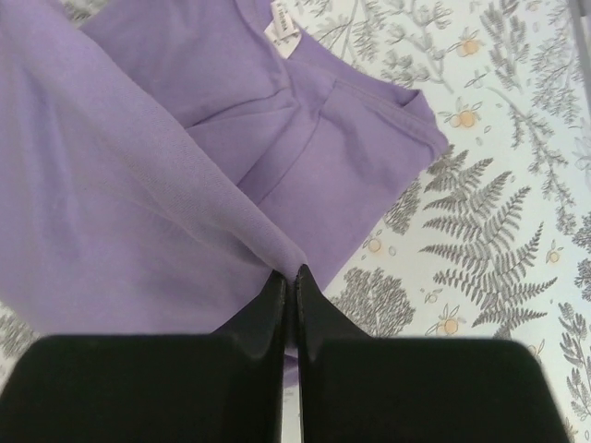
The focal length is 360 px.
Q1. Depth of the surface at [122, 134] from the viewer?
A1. I'd estimate 0.140 m.

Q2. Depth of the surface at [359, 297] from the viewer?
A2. I'd estimate 0.252 m.

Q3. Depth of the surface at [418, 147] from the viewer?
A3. I'd estimate 0.254 m.

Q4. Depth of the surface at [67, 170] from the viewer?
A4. I'd estimate 0.204 m.

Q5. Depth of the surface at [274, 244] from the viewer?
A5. I'd estimate 0.138 m.

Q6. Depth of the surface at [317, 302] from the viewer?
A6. I'd estimate 0.102 m.

